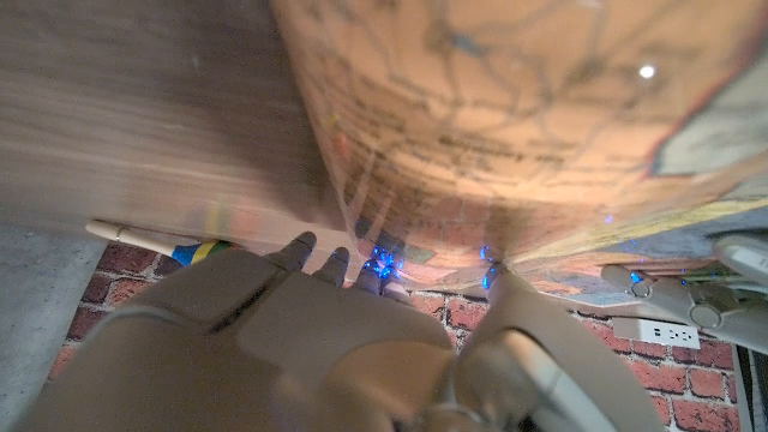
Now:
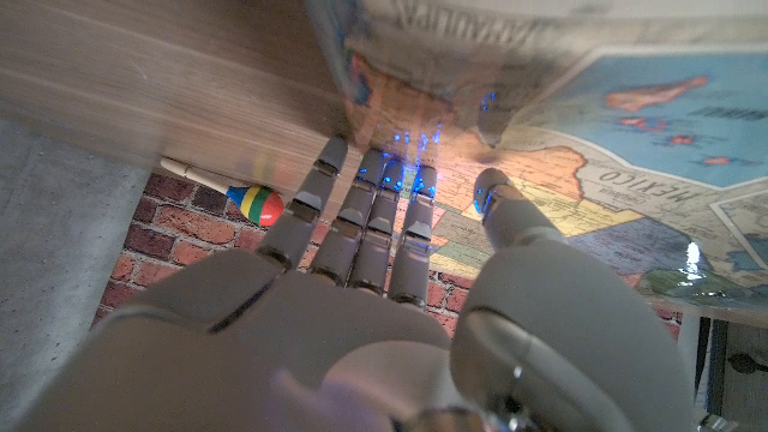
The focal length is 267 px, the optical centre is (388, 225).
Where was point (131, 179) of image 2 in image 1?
[85, 254]
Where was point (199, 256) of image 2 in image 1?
hidden
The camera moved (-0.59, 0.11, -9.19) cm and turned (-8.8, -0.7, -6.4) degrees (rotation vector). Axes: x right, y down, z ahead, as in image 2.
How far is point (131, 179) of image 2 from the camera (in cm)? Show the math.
Match in image 1: (85, 254)
Lens distortion: small
Without the rotation = (85, 254) rotated by (8.8, 0.7, 6.4) degrees = (92, 179)
Shift in x = 92 − 131 = -39 px
Pixels from centre = 92 − 388 = -296 px
Depth = (focal length × move right − pixels from centre × move ahead) / shift = (267 × (-0.59) − (-296) × (-9.19)) / (-39) = (-157.53 − 2720.24) / (-39) = -2877.77 / (-39) = 73.8 cm
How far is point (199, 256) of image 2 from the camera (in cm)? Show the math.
Match in image 1: hidden, so can't triangulate
Depth ≈ 70.8 cm
